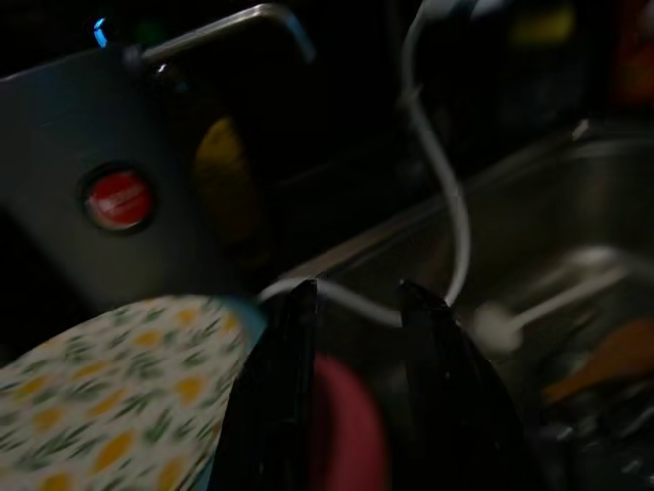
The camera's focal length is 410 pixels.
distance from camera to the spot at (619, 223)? Roughly 594 mm.
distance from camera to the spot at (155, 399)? Roughly 203 mm.
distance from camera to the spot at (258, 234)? Roughly 479 mm.
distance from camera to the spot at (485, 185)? Roughly 555 mm.
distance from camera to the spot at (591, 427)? Roughly 430 mm.
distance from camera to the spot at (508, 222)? Roughly 583 mm.
